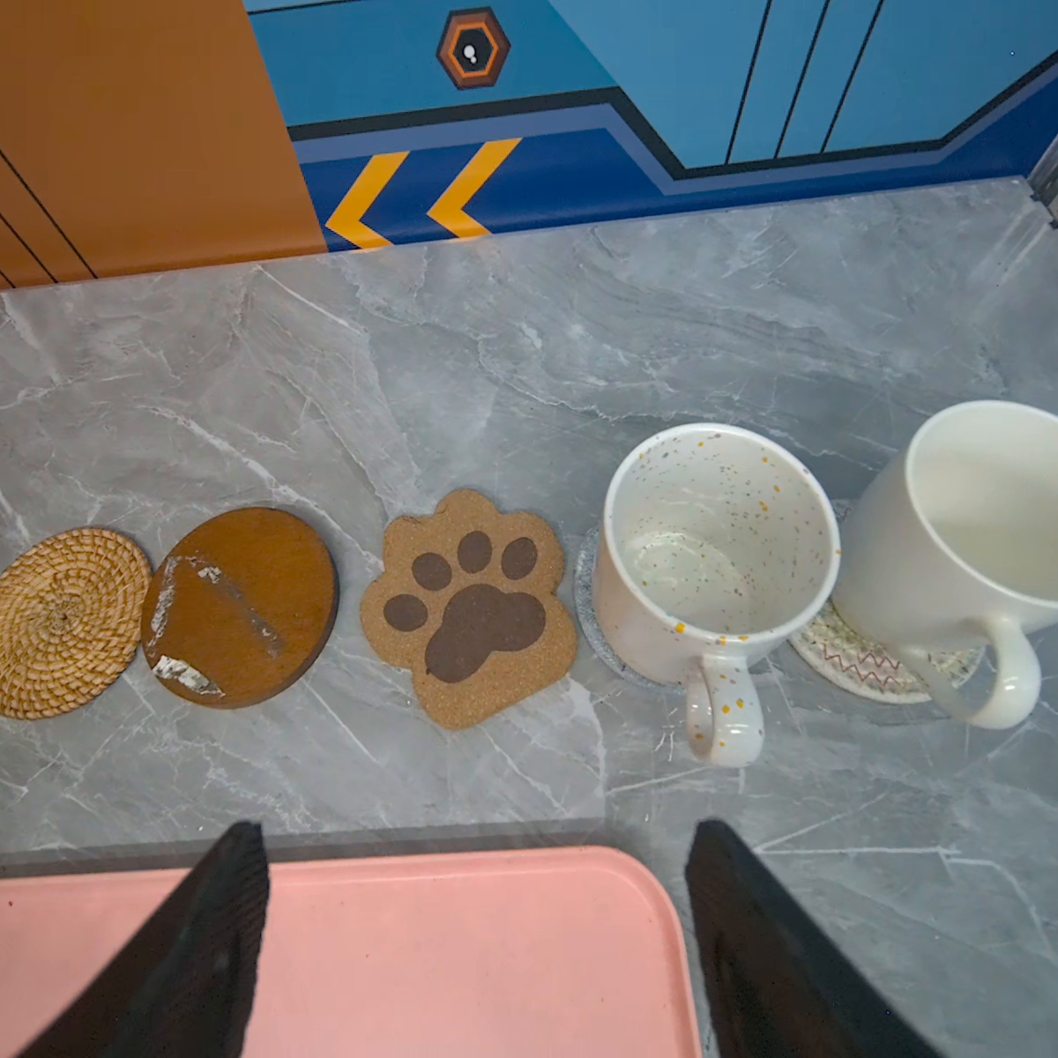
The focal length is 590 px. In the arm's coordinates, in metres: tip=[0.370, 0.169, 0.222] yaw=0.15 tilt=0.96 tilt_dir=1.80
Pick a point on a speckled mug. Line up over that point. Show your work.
Speckled mug: at (715, 567)
Spot straight below the gripper: (524, 852)
Offset right in the picture ≈ 0.106 m
Offset up in the picture ≈ 0.125 m
Picture right, in the arm's axes = (cos(yaw), sin(yaw)) = (cos(0.15), sin(0.15)) = (0.989, 0.149)
Picture up, in the arm's axes = (-sin(yaw), cos(yaw)) = (-0.149, 0.989)
Move = offset right × picture right + offset up × picture up = 0.106 × (0.989, 0.149) + 0.125 × (-0.149, 0.989) = (0.086, 0.139) m
Goal = tip + move = (0.370, 0.169) + (0.086, 0.139) = (0.456, 0.308) m
Length of the move = √(0.086² + 0.139²) = 0.163 m
Lined up to begin with (within 0.02 m)? 0.163 ≥ 0.02, so no
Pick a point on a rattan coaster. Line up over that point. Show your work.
Rattan coaster: at (51, 641)
Spot straight below the gripper: (524, 852)
Offset right in the picture ≈ -0.266 m
Offset up in the picture ≈ 0.100 m
Picture right, in the arm's axes = (cos(yaw), sin(yaw)) = (cos(0.15), sin(0.15)) = (0.989, 0.149)
Picture up, in the arm's axes = (-sin(yaw), cos(yaw)) = (-0.149, 0.989)
Move = offset right × picture right + offset up × picture up = -0.266 × (0.989, 0.149) + 0.100 × (-0.149, 0.989) = (-0.278, 0.059) m
Goal = tip + move = (0.370, 0.169) + (-0.278, 0.059) = (0.092, 0.228) m
Length of the move = √((-0.278)² + 0.059²) = 0.284 m
Lined up to begin with (within 0.02 m)? 0.284 ≥ 0.02, so no
